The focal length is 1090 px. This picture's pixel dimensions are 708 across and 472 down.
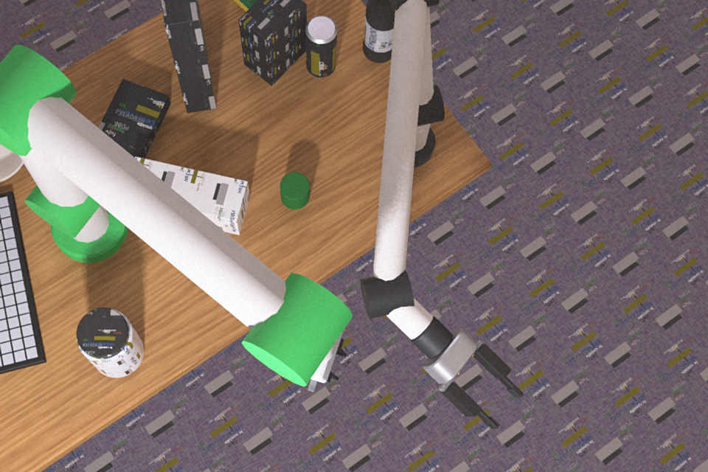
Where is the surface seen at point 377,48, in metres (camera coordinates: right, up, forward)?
(0.040, 0.327, 1.904)

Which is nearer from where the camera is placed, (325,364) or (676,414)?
(325,364)

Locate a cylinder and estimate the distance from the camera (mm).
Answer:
(295, 190), 1818 mm

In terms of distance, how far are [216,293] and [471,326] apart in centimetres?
148.9

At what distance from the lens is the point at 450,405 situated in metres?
2.648

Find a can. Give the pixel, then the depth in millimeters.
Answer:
(321, 46), 1828 millimeters

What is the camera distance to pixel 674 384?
268.4 cm

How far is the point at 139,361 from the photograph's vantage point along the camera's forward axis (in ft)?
5.750

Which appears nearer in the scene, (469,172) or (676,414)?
(469,172)

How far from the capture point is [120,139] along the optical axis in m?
1.852

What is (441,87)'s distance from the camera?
2919 mm

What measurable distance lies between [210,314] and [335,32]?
1.680 feet

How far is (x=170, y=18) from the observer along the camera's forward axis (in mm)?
1623

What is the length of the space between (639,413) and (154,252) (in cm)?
138.2

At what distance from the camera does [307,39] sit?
182.9cm

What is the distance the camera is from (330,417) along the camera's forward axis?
262.9 centimetres

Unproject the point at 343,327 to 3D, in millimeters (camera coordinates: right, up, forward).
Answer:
(-13, -111, 1318)

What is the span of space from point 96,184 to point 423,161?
714 mm
